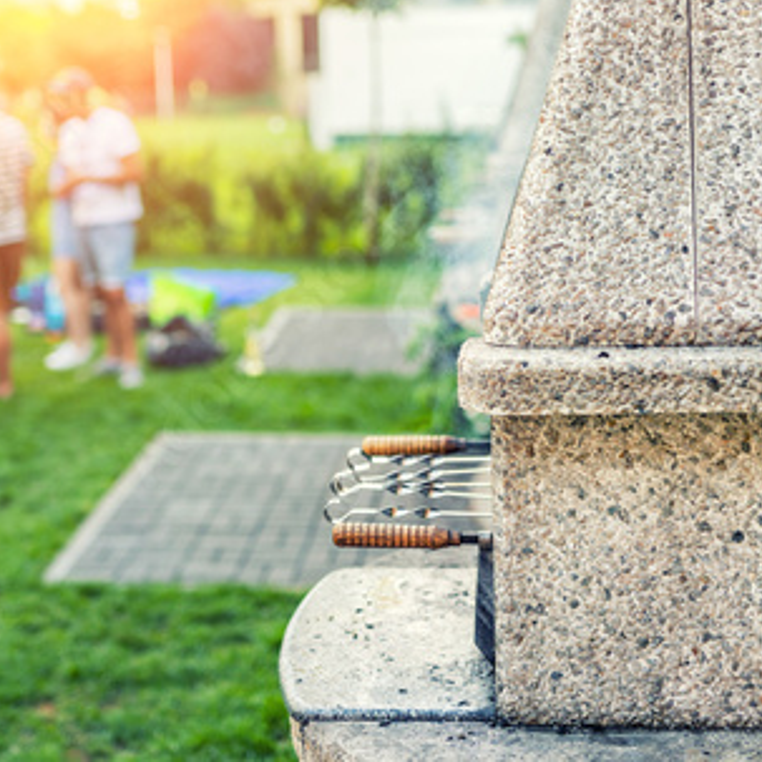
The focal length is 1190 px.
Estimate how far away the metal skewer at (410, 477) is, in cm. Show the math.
Endpoints: (331, 481), (490, 472)
Physical size ≈ 29.5 cm
Size in the image = √((490 − 331)² + (481 − 472)²) = 159 px
Distance = focal length × physical size ÷ size in the image = 1190 × 29.5 ÷ 159 = 220.8 cm
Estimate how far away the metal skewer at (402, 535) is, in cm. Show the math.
Endpoints: (331, 534), (491, 537)
Physical size ≈ 26.0 cm
Size in the image = √((491 − 331)² + (537 − 534)²) = 160 px
Distance = focal length × physical size ÷ size in the image = 1190 × 26.0 ÷ 160 = 193.4 cm
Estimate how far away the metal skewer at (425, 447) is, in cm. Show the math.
Endpoints: (361, 445), (490, 445)
Physical size ≈ 23.0 cm
Size in the image = 490 − 361 = 129 px
Distance = focal length × physical size ÷ size in the image = 1190 × 23.0 ÷ 129 = 212.2 cm
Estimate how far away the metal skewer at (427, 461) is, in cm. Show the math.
Endpoints: (346, 460), (488, 464)
Physical size ≈ 26.5 cm
Size in the image = √((488 − 346)² + (464 − 460)²) = 142 px
Distance = focal length × physical size ÷ size in the image = 1190 × 26.5 ÷ 142 = 222.1 cm
